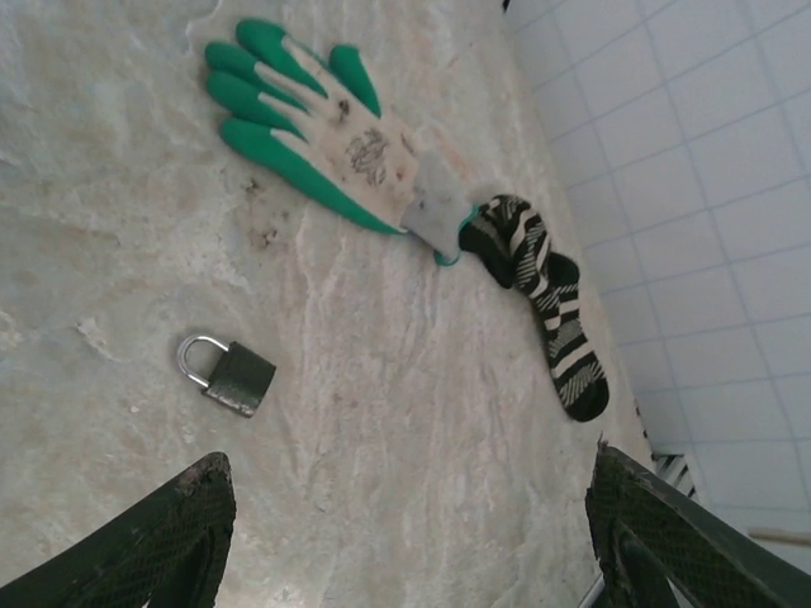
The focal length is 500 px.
In a coordinate system for this image where y increases upward, would the sock seen at 508,237 get a higher y value than the glove?
No
A gripper sweeps horizontally across the image from the right edge to the left edge. Which does it pass first, the glove or the sock seen at 508,237?
The sock
Between the claim that the sock seen at 508,237 is further left than the glove and the claim that the glove is further left than the sock seen at 508,237, which is mistaken, the second claim or the first claim?
The first claim
Which is nearer to bumping into the bottom border of the picture: the sock seen at 508,237 or the glove?
The sock
